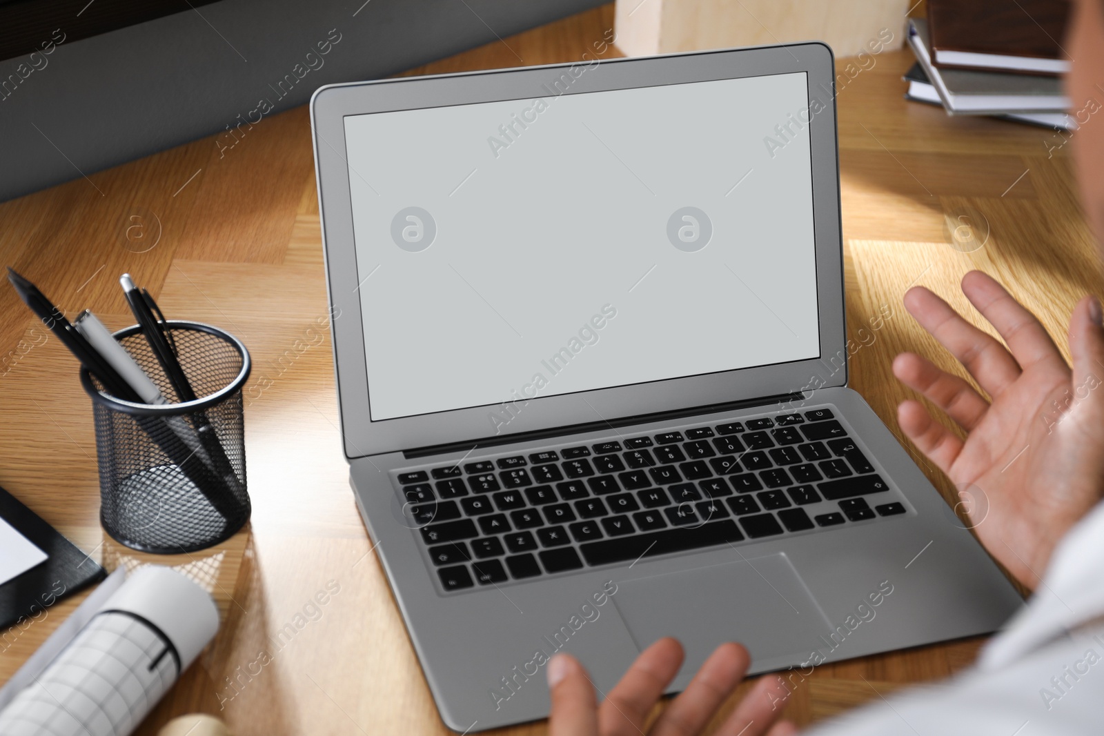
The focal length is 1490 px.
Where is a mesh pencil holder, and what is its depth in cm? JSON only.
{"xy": [176, 446], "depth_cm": 80.0}
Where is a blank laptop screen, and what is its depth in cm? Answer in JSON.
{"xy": [581, 239], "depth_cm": 90.4}
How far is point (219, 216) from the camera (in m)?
1.121
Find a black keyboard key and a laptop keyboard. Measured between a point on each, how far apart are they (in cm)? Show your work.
Black keyboard key: at (660, 543), depth ≈ 82.6 cm
Laptop keyboard: at (643, 496), depth ≈ 84.8 cm
Gap in the image plane ≈ 2.5 cm
Depth gap = 84.8 - 82.6 = 2.2 cm
Distance = √(gap in the image plane² + depth gap²) = √(2.5² + 2.2²) = 3.3 cm
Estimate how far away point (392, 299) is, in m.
0.869
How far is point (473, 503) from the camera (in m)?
0.836
